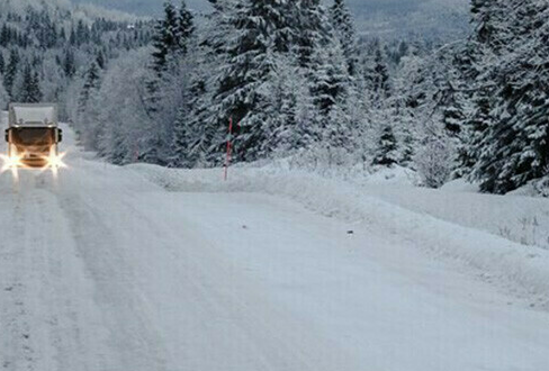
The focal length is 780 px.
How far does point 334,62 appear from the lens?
48.1m

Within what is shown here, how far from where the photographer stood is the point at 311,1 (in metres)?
43.0

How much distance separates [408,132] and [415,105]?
451 inches

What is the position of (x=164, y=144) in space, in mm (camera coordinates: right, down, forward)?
(-8383, -3141, 58697)

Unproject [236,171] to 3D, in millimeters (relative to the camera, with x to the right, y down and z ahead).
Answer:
(-1210, -451, 24679)

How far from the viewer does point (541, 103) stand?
83.1 feet

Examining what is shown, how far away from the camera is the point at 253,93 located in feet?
119

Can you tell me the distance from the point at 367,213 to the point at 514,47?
533 inches

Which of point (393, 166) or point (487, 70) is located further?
point (393, 166)

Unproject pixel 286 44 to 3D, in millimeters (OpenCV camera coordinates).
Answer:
(549, -6841, 37631)

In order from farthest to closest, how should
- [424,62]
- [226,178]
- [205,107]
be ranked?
[205,107], [226,178], [424,62]

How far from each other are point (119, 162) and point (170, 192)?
61.8m

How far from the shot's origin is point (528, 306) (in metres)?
8.26

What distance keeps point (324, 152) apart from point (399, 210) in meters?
16.7

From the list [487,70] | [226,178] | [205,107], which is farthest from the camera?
[205,107]

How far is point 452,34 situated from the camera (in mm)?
21258

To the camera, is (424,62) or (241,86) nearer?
(424,62)

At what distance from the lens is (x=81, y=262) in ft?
29.9

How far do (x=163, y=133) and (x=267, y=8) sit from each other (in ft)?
78.5

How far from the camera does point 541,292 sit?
8657 millimetres

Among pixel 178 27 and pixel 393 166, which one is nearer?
pixel 393 166

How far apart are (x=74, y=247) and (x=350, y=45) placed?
59.5 meters

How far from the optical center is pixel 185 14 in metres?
59.5
